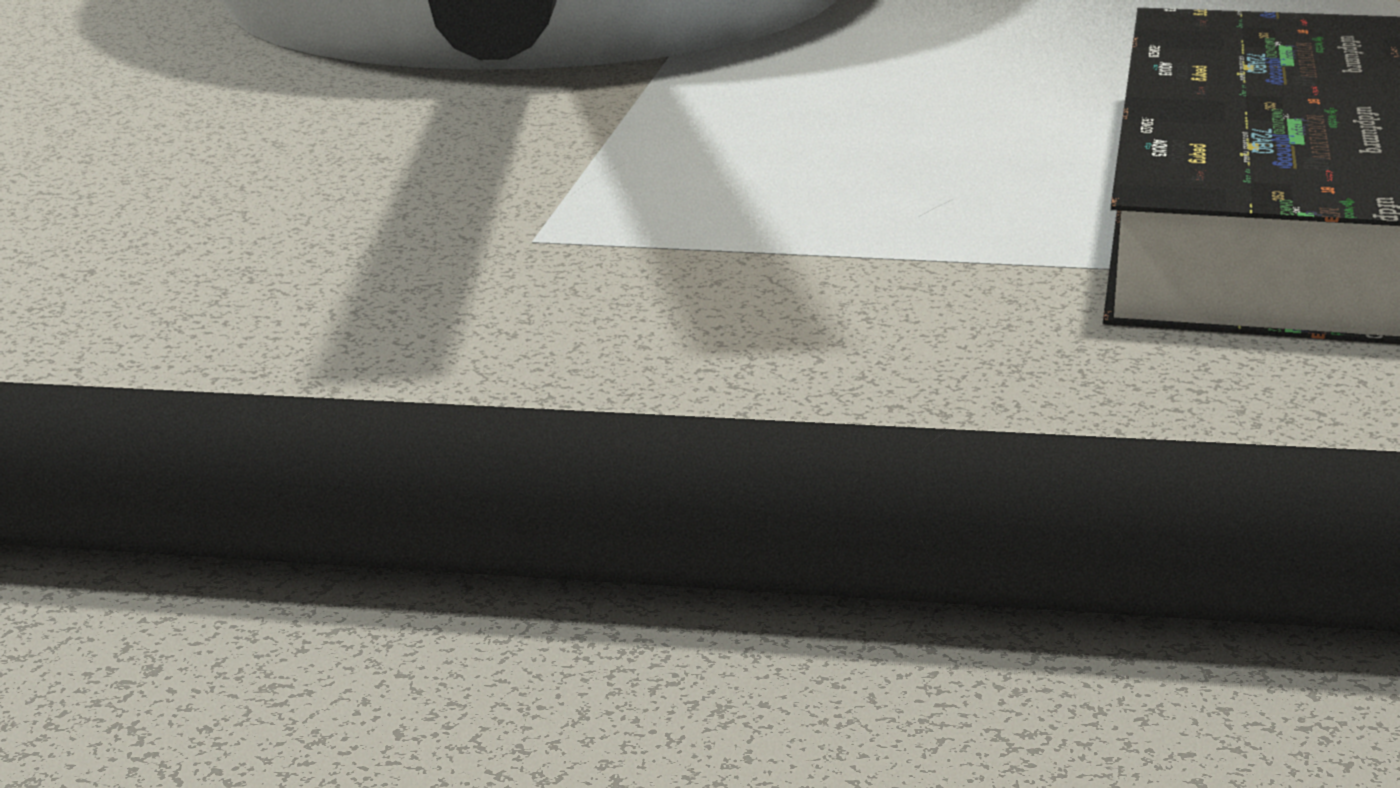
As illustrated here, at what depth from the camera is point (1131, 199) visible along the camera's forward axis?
1.224 ft

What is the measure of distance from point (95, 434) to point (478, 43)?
0.338 feet

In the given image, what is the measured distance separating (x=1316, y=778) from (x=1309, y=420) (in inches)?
4.14

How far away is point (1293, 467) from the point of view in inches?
10.66

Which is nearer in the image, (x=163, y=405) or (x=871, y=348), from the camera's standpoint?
(x=163, y=405)

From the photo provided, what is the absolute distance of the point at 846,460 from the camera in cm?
27.8

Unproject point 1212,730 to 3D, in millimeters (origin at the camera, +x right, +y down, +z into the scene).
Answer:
(66, 43, 259)

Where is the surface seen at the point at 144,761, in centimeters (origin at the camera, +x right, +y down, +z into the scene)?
(-7.1, 4.7, 25.8)

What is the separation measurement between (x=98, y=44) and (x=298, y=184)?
154 millimetres

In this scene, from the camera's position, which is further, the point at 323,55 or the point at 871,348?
the point at 323,55

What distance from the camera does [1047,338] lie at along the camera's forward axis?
0.376m

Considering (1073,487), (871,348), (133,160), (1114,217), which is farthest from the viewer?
(133,160)

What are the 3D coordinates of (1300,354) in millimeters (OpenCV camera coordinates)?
(109, -7, 367)

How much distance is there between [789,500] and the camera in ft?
0.908

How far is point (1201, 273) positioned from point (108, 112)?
0.292 meters

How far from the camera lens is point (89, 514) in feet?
0.965

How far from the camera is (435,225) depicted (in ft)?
1.440

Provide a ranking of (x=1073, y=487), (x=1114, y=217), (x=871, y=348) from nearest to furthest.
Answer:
(x=1073, y=487) < (x=871, y=348) < (x=1114, y=217)

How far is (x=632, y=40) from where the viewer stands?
55.0 centimetres

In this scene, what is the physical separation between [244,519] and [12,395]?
4.2cm

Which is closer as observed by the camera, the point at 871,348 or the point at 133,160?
the point at 871,348

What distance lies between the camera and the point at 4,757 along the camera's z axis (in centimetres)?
25.9

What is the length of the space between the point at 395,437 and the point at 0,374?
119mm
